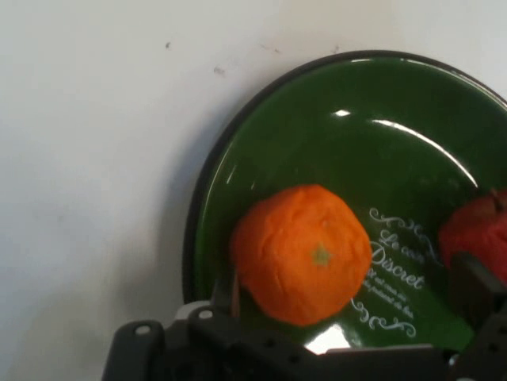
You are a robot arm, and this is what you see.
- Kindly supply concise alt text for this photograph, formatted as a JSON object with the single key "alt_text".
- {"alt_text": "An orange fruit-like object and a partly visible red object on a dark green plate, with black gripper parts in the foreground."}
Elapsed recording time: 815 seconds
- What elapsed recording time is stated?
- 815 seconds
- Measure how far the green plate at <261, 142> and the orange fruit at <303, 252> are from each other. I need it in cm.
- 6.9 cm.
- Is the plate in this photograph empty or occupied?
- The plate is occupied.
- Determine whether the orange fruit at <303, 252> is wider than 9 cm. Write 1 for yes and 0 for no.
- 0
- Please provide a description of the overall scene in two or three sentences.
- A dark green plate with a black rim and white decorative lettering rests on a white surface. It holds an orange, fruit-like object with a small green mark and, at the right edge of the view, a partly visible red object. Black parts of a gripper are visible along the bottom of the image.
